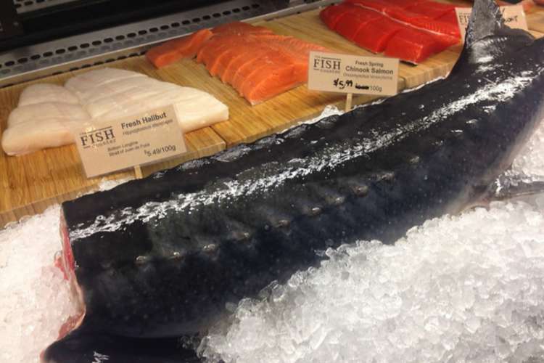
1. Determine the length of the white price card at (129, 141). Tell me briefly.
I'd guess 113 mm.
2. Next: overall length of the orange salmon fillet at (244, 58). Tell me briefly.
It's 248 mm long.
3. Need to know the nearer one: the orange salmon fillet at (244, 58) or the white price card at (129, 141). Tell me briefly.
The white price card is closer to the camera.
